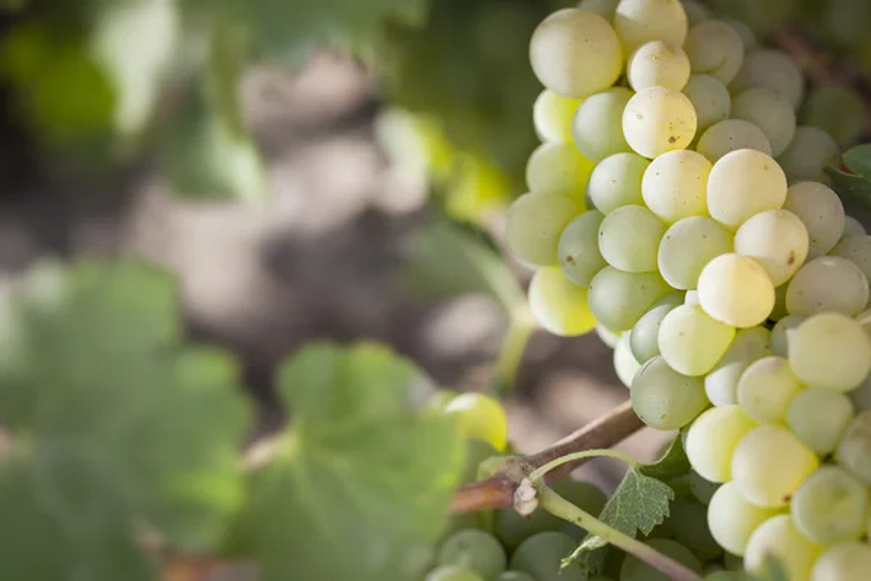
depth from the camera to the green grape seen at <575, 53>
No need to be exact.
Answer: 252 mm
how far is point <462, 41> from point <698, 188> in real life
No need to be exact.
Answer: 143 mm
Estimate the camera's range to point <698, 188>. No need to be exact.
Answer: 237 mm
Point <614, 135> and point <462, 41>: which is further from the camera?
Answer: point <462, 41>
